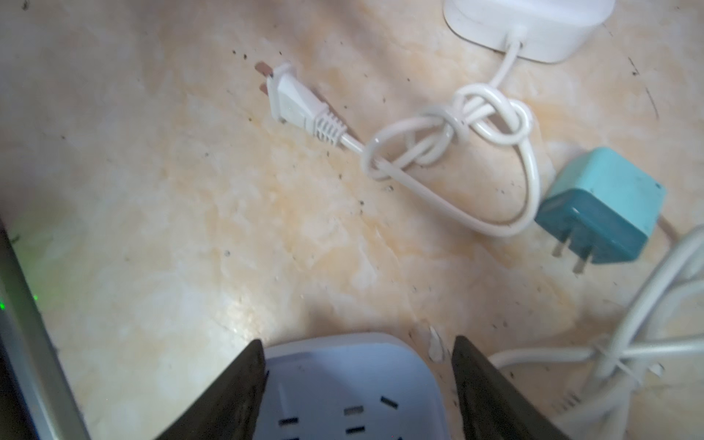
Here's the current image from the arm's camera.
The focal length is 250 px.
In the image, which direction should the teal adapter at column 601, row 205 be nudged to increase its distance from the white two-pin plug at column 293, row 99, left or right?
Right.
Reading across the image the way English is read, which one comes earlier, the white two-pin plug at column 293, row 99 or the teal adapter at column 601, row 205?
The white two-pin plug.
